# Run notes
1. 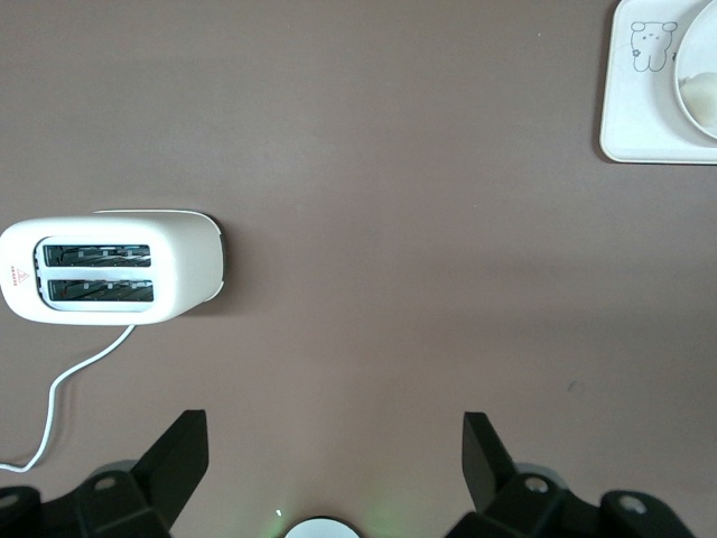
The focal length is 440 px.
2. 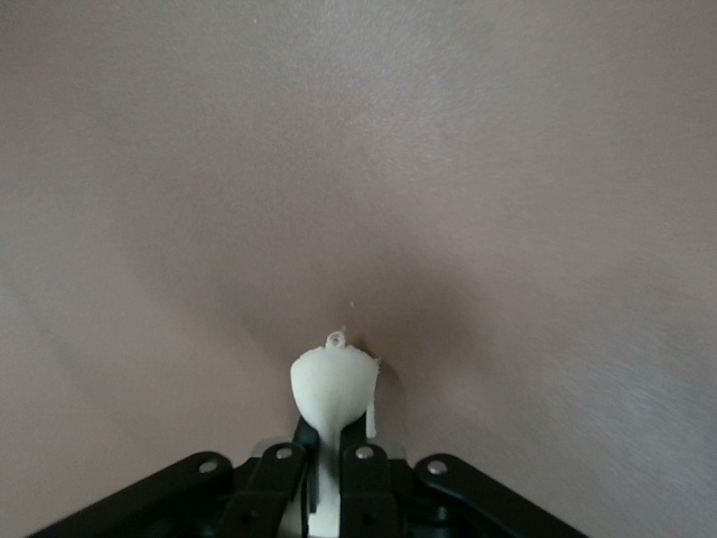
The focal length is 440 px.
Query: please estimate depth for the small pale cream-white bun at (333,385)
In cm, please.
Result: 13.9 cm.
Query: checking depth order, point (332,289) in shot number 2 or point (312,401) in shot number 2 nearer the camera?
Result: Point (312,401) in shot number 2.
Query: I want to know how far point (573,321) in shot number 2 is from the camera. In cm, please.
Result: 15.0 cm.
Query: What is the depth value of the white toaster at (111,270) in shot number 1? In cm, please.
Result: 52.4 cm.
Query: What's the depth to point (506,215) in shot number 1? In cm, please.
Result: 63.0 cm.
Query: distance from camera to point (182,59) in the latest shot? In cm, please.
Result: 17.0 cm.
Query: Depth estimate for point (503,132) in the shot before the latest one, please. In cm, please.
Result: 61.0 cm.
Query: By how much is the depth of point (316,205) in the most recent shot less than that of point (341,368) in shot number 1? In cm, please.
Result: 51.5 cm.
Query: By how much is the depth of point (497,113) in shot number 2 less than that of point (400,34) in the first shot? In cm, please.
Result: 44.7 cm.
